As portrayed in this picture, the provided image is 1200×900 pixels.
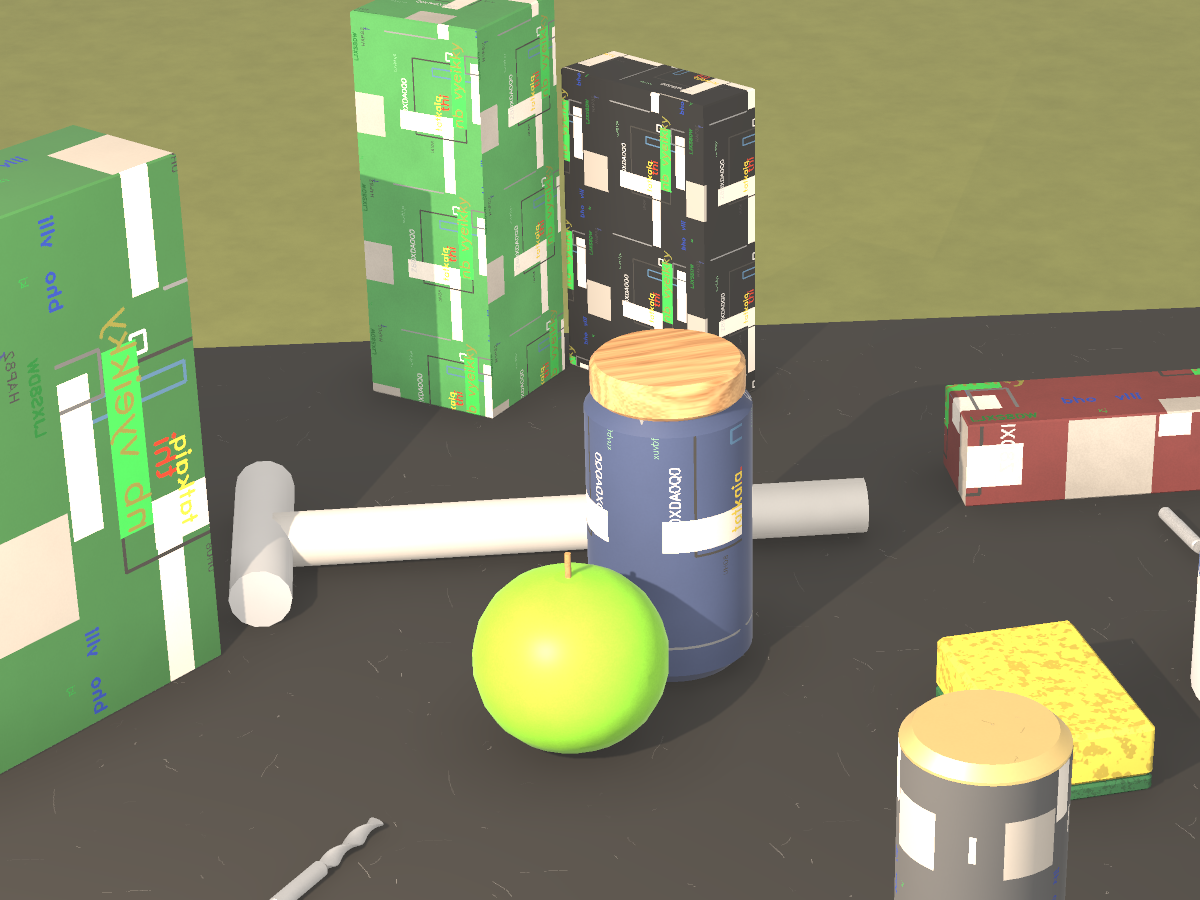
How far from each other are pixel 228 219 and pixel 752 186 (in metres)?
2.20

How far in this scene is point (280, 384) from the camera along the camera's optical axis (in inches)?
57.21

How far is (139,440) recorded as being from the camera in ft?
3.70

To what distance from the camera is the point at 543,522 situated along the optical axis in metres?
1.26

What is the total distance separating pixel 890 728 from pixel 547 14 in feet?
1.40

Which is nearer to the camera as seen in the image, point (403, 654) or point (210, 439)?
point (403, 654)

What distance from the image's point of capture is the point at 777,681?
1168 mm

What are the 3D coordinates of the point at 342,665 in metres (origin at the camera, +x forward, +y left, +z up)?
(1.189, 0.107, -0.090)

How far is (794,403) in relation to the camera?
1.42 meters

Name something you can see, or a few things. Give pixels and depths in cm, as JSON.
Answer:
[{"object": "box", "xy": [658, 203], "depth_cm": 138.3}, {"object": "hammer", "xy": [460, 530], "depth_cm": 125.8}]

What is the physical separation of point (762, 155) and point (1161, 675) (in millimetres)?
2558

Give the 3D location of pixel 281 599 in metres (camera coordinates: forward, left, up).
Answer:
(1.216, 0.135, -0.064)

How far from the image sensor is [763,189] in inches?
140.32

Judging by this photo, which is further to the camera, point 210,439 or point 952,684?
point 210,439

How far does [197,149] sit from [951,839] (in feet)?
9.85

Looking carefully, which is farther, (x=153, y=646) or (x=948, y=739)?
(x=153, y=646)

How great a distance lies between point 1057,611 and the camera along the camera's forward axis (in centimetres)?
121.7

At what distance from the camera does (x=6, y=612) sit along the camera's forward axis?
1.10 metres
